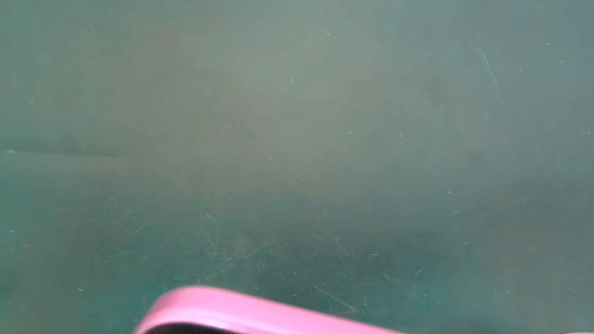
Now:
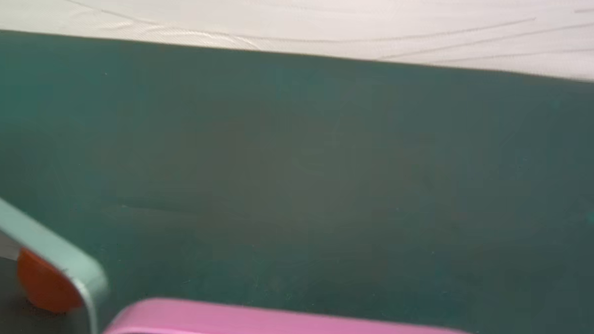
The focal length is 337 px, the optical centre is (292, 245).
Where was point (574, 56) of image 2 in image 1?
out of view
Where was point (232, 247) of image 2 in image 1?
[177, 201]
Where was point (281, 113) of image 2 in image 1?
[235, 3]
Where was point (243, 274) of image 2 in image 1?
[196, 237]
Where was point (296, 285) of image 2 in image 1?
[271, 248]
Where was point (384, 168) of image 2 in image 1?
[381, 79]
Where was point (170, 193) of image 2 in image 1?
[79, 128]
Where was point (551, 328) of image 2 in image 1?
out of view
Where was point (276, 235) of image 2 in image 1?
[238, 180]
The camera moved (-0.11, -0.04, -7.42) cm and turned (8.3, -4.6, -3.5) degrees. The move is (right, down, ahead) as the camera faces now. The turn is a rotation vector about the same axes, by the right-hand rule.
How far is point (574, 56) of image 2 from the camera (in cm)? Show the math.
In image 1: out of view, so can't triangulate
Depth ≈ 32.2 cm
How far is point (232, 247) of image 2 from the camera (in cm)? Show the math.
In image 1: (177, 201)
Lens distortion: small
Without the rotation = (177, 201) rotated by (-8.3, 4.6, 3.5) degrees = (209, 245)
Shift in x = 209 - 232 = -23 px
Pixels from centre = 209 - 292 = -83 px
Depth = (focal length × move right - pixels from centre × move ahead) / shift = (337 × (-0.11) - (-83) × (-7.42)) / (-23) = (-37.07 - 615.86) / (-23) = -652.93 / (-23) = 28.4 cm
